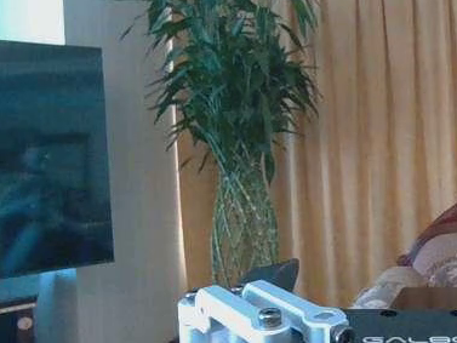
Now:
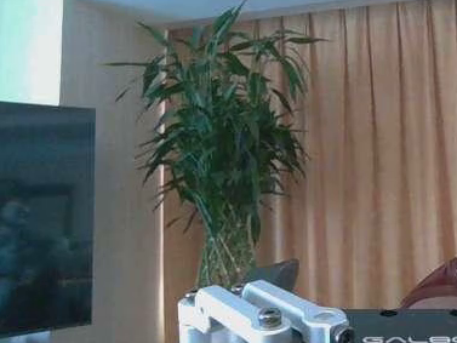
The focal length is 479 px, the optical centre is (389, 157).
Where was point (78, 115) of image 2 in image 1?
[84, 56]
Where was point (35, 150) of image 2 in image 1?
[45, 91]
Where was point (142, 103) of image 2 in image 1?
[149, 41]
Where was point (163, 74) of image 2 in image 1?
[167, 9]
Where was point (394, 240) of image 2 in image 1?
[409, 179]
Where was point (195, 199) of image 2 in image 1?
[208, 139]
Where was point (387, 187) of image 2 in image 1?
[401, 125]
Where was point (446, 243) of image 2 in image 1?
out of view
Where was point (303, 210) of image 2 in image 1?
[317, 150]
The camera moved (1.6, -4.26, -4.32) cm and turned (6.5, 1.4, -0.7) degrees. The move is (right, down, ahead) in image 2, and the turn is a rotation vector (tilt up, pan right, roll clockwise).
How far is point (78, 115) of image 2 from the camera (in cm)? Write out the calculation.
In image 1: (84, 56)
Lens distortion: small
With the camera's turn undone = (84, 56) rotated by (-6.5, -1.4, 0.7) degrees = (74, 107)
Parallax in y = 107 − 115 = -8 px, too small to triangulate
Depth by eye ≈ 210.0 cm
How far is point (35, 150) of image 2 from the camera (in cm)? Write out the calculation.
In image 1: (45, 91)
Lens distortion: small
With the camera's turn undone = (45, 91) rotated by (-6.5, -1.4, 0.7) degrees = (31, 141)
Parallax in y = 141 − 150 = -9 px, too small to triangulate
Depth by eye ≈ 199.6 cm
